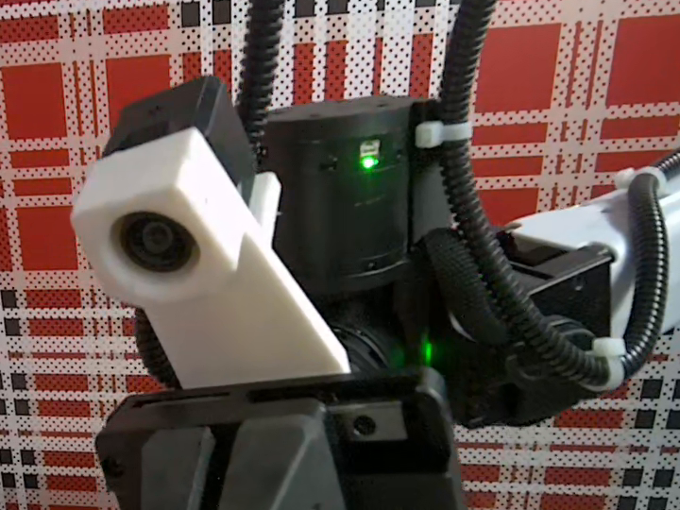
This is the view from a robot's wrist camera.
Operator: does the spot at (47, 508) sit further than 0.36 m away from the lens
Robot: Yep
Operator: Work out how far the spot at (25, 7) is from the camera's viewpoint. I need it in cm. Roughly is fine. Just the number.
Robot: 61
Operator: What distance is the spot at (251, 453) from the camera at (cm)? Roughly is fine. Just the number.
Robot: 16
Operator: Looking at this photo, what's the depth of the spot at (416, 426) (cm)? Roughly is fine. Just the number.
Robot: 18
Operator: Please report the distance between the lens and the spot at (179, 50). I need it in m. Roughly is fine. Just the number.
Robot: 0.65
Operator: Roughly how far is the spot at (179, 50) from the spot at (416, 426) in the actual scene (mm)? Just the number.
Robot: 552
